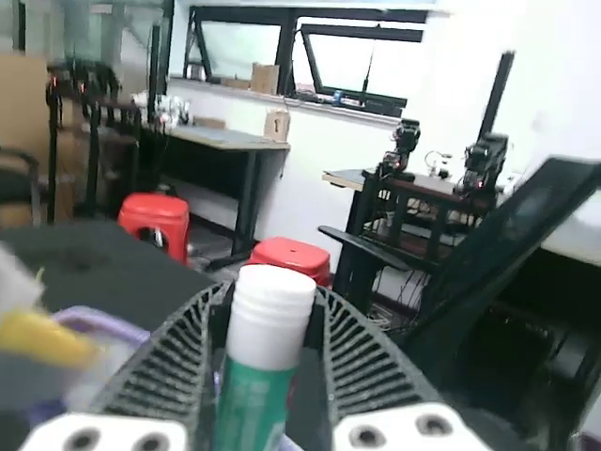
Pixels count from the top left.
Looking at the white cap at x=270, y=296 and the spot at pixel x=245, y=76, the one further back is the spot at pixel x=245, y=76.
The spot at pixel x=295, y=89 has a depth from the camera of 7 ft.
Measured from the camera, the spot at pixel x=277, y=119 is 7 ft away.
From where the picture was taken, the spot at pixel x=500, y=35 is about 5 ft away.
